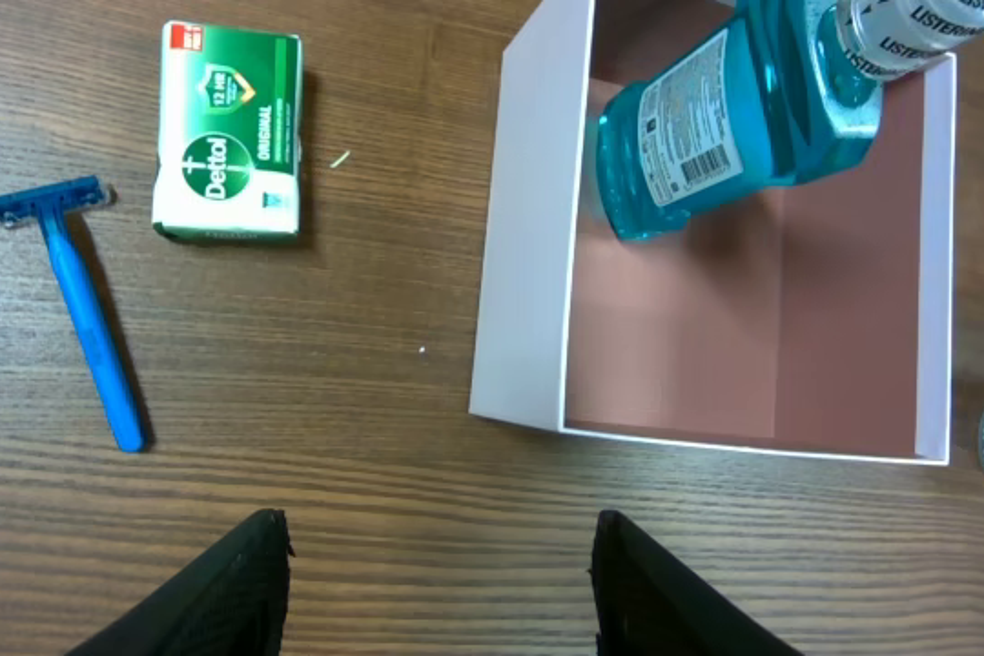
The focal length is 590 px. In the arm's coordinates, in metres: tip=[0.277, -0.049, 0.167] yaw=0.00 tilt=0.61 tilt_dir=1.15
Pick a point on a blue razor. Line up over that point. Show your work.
Blue razor: at (44, 203)
Where the gripper would land: (330, 438)
Offset right in the image: about -0.116 m
Offset up in the image: about 0.095 m
Image right, in the arm's axes = (cos(yaw), sin(yaw)) = (cos(0.00), sin(0.00)) = (1.000, 0.000)
Image up, in the arm's axes = (-sin(yaw), cos(yaw)) = (0.000, 1.000)
Move = offset right * image right + offset up * image up = -0.116 * (1.000, 0.000) + 0.095 * (0.000, 1.000) = (-0.116, 0.095) m
Goal = tip + move = (0.277, -0.049) + (-0.116, 0.095) = (0.161, 0.046) m
Distance to move = sqrt((-0.116)^2 + 0.095^2) = 0.150 m
Lined up to begin with (within 0.02 m)? 0.150 >= 0.02, so no
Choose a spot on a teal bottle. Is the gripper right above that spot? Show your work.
Teal bottle: at (753, 119)
Where the gripper would land: (330, 438)
Offset right in the image: about 0.144 m
Offset up in the image: about 0.125 m
Image right, in the arm's axes = (cos(yaw), sin(yaw)) = (cos(0.00), sin(0.00)) = (1.000, 0.000)
Image up, in the arm's axes = (-sin(yaw), cos(yaw)) = (0.000, 1.000)
Move = offset right * image right + offset up * image up = 0.144 * (1.000, 0.000) + 0.125 * (0.000, 1.000) = (0.144, 0.125) m
Goal = tip + move = (0.277, -0.049) + (0.144, 0.125) = (0.421, 0.076) m
Distance to move = sqrt(0.144^2 + 0.125^2) = 0.191 m
Lined up (within 0.02 m)? 0.191 >= 0.02, so no
